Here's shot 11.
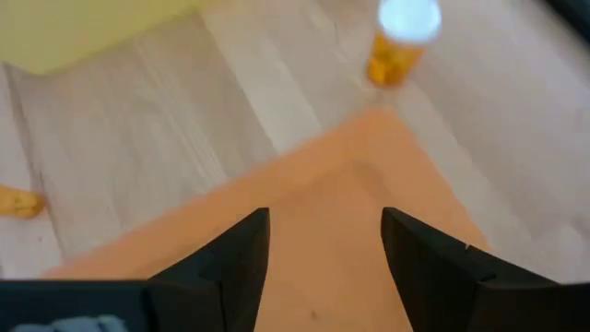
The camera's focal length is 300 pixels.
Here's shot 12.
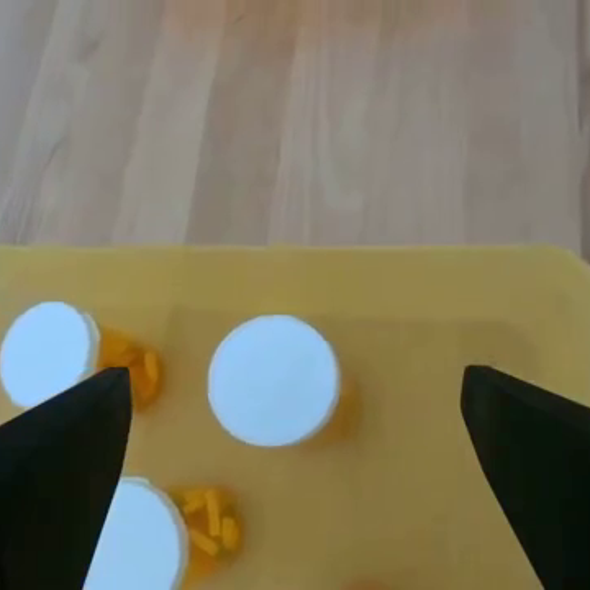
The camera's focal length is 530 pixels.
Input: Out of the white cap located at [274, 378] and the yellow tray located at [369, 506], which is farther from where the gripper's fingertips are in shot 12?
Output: the yellow tray
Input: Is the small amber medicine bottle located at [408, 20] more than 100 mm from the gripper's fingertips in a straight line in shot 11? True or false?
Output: true
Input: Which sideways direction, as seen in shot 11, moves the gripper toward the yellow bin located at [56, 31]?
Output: left
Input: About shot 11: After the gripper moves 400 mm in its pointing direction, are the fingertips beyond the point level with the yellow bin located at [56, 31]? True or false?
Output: true
